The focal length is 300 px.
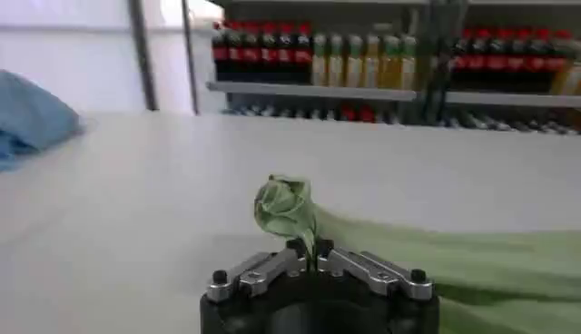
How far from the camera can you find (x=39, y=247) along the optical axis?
0.267m

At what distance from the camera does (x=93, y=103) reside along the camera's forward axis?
2081mm

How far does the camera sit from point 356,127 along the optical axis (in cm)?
58.4

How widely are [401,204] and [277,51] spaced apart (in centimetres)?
106.6

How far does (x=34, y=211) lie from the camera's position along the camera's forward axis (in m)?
0.315

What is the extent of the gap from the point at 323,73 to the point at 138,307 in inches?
46.85

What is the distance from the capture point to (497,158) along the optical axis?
467 mm

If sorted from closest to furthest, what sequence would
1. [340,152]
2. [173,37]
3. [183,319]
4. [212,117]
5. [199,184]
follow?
[183,319] → [199,184] → [340,152] → [212,117] → [173,37]

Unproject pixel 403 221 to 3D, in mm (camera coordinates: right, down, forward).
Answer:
(118, 53, 313)

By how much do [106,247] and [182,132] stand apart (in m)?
0.299

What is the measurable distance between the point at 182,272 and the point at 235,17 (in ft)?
5.044

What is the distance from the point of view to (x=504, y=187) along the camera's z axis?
38.3cm

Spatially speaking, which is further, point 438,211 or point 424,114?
point 424,114

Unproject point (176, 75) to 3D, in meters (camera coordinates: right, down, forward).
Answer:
(-0.754, -0.626, 1.961)

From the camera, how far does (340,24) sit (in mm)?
1455

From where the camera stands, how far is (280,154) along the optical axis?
1.507 ft

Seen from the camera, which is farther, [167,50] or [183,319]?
[167,50]

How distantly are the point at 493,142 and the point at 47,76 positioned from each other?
2575 millimetres

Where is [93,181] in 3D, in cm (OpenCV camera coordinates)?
(-24.9, 1.3, 37.5)

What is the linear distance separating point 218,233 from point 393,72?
1.170 metres

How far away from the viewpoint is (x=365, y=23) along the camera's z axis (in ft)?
4.733

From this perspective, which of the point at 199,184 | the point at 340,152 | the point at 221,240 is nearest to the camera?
the point at 221,240

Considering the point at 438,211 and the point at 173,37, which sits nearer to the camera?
the point at 438,211
